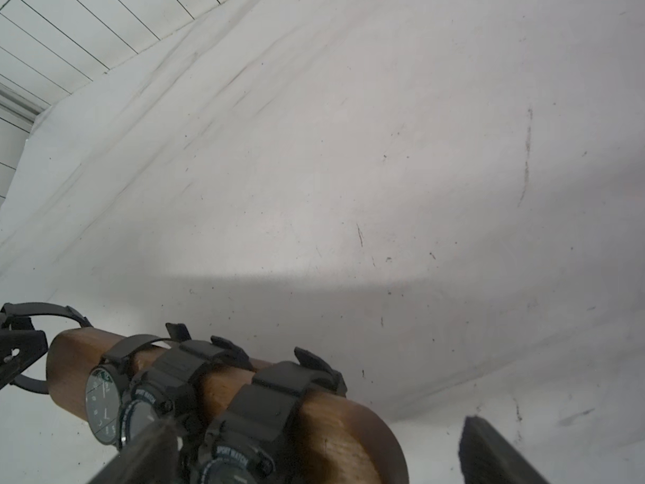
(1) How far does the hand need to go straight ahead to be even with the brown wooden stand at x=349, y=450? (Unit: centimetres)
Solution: 2.0
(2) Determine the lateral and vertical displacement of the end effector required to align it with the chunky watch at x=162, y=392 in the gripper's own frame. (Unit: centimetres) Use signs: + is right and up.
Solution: (-7.2, -4.6)
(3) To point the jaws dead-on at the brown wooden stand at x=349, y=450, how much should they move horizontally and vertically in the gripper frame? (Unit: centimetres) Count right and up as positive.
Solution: (1.1, -3.4)
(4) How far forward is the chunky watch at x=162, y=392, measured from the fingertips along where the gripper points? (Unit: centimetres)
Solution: 5.4
